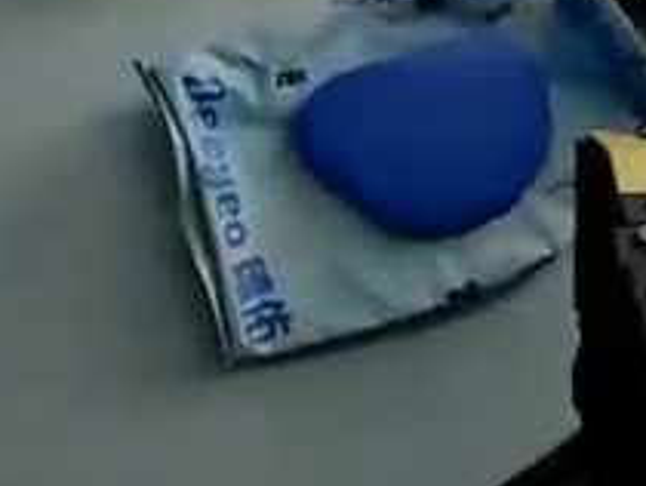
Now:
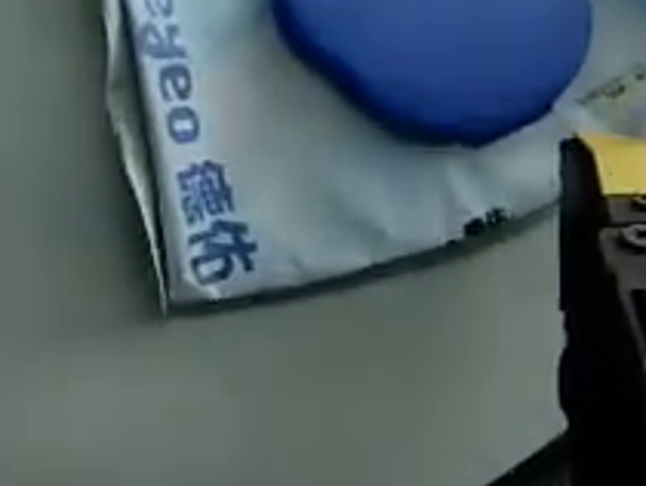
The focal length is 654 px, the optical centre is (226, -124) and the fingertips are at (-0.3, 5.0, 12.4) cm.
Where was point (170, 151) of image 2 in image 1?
[226, 253]
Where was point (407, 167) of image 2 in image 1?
[402, 255]
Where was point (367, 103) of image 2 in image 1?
[370, 209]
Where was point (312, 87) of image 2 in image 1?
[328, 201]
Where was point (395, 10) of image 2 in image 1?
[390, 137]
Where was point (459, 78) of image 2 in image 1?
[441, 184]
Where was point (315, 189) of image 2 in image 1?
[334, 273]
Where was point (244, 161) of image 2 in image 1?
[280, 257]
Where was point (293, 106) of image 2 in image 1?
[315, 215]
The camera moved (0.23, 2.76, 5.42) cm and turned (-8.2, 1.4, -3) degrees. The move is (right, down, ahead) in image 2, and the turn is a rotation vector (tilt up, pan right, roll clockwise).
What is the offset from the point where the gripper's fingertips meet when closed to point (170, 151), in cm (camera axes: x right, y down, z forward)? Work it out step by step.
Same point in image 1: (226, 253)
Lens distortion: large, but it has little effect on this depth
Without the rotation = (226, 253) rotated by (8.2, -1.4, 3) degrees = (194, 136)
Parallax in x = 194 - 170 = 24 px
Pixels from centre = 194 - 226 = -32 px
Depth = (focal length · move right - pixels from centre · move ahead) / parallax = (654 · 0.23 - (-32) · 5.42) / 24 = (150.42 - (-173.44)) / 24 = 323.86 / 24 = 13.5 cm
Right of the camera ≈ -1.2 cm
Down from the camera ≈ 6.1 cm
Offset = (right, down, depth) - fingertips = (-1.2, 6.1, 13.5) - (-0.3, 5.0, 12.4) = (-0.9, 1.1, 1.1) cm
If I closed now, would that point be between the fingertips? maybe
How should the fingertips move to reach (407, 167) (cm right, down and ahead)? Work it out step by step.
Same point in image 1: (402, 255)
Lens distortion: too large to triangulate
Estimated depth ≈ 14.9 cm
Right of the camera ≈ 4.6 cm
Down from the camera ≈ 7.4 cm
Offset = (right, down, depth) - fingertips = (4.6, 7.4, 14.9) - (-0.3, 5.0, 12.4) = (4.9, 2.4, 2.5) cm
If I closed now, would that point be between the fingertips? no
